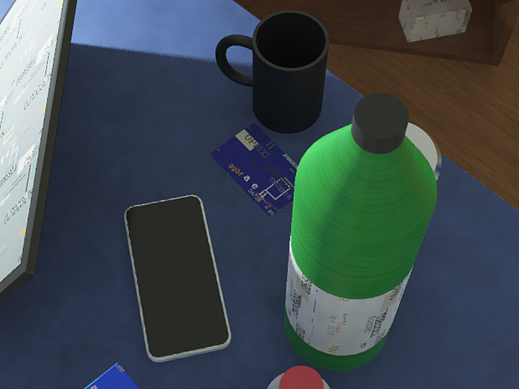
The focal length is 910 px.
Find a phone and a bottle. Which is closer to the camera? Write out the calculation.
Phone: at (176, 279), depth ≈ 77.6 cm
Bottle: at (355, 234), depth ≈ 53.8 cm
Compare the depths: 53.8 < 77.6
Closer to the camera: bottle
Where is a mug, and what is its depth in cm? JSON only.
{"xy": [276, 86], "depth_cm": 79.4}
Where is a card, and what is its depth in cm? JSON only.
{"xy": [259, 168], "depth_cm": 83.8}
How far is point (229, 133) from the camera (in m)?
0.857
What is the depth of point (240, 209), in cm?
81.8
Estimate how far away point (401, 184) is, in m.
0.523
